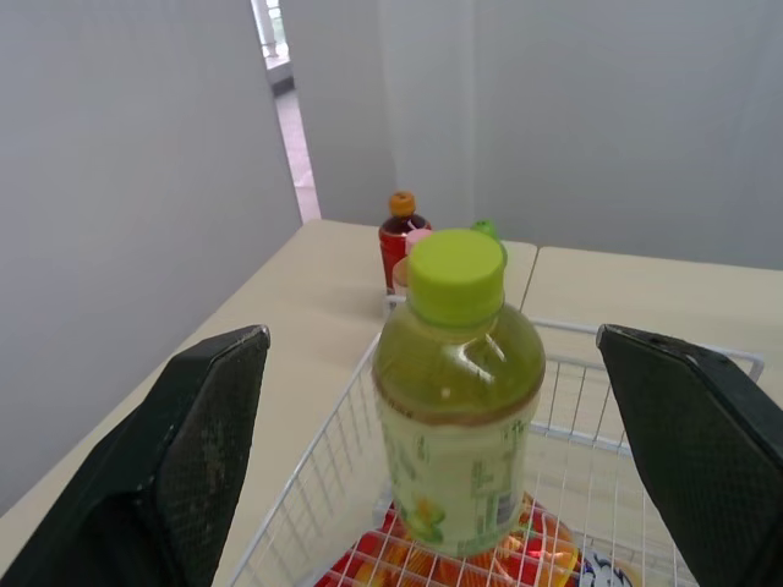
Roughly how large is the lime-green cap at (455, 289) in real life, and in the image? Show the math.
Real span ≈ 2.9 cm
Opposite edges: (455, 229), (455, 325)
Span in the image = 325 - 229 = 96 px
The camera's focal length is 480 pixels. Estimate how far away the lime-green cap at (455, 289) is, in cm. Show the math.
Distance = focal length * real span / span in the image = 480 * 2.9 / 96 = 14.5 cm
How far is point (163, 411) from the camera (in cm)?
6.4
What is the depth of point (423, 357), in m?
0.142
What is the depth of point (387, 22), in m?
0.736
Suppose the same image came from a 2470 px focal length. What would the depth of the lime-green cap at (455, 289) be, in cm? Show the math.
Distance = focal length * real span / span in the image = 2470 * 2.9 / 96 = 74.6 cm
